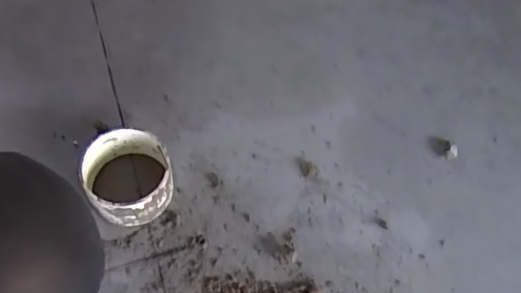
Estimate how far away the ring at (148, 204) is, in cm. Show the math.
Edge pixels: (126, 128), (127, 227)
Real size ≈ 13.0 cm
Apparent size = sqrt((127 - 126)^2 + (227 - 128)^2) = 99 px
Focal length ≈ 520 px
Depth = focal length * real size / apparent size = 520 * 13.0 / 99 = 68.3 cm
